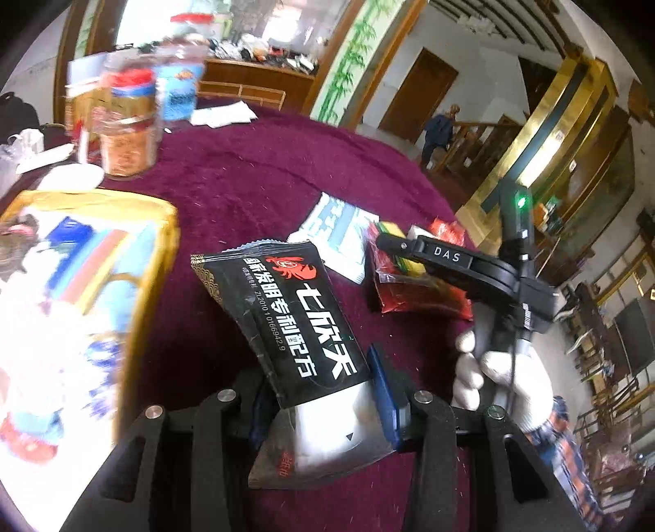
Point to any worktop.
(254, 184)
